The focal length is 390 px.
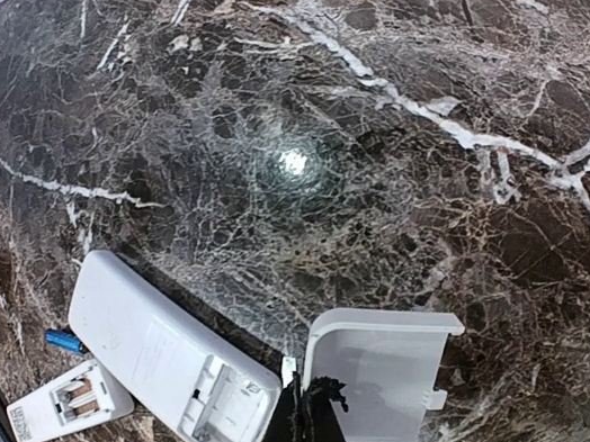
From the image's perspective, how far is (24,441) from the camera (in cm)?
20.9

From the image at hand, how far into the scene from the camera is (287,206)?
16.6cm

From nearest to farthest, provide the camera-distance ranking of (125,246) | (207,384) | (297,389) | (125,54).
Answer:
(297,389)
(207,384)
(125,246)
(125,54)

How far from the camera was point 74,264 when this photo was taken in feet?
0.73

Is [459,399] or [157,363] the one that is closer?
[459,399]

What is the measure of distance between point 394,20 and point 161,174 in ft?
0.46

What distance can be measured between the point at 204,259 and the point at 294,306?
0.167ft

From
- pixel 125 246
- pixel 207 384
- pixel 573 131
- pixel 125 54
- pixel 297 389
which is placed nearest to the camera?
pixel 297 389

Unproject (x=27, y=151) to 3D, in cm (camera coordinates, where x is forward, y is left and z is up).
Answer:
(26.9, 22.6, 5.7)

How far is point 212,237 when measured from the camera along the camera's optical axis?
0.590 ft

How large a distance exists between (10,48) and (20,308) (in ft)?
0.98

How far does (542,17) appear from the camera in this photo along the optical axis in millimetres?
128

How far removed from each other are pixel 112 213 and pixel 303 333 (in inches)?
5.30

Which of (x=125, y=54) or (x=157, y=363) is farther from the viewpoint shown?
(x=125, y=54)

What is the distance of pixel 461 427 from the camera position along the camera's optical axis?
127 mm

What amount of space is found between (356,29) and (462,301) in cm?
12.7

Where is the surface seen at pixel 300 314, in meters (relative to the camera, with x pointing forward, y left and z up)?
(0.159, -0.002, -0.039)

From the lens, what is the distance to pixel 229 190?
0.18 meters

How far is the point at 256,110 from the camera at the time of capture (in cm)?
17.8

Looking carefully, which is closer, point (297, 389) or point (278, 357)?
point (297, 389)

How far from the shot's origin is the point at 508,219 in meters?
0.13

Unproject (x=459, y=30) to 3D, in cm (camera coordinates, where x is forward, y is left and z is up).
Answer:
(14.3, -7.2, 8.2)

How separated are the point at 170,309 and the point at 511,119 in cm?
16.9
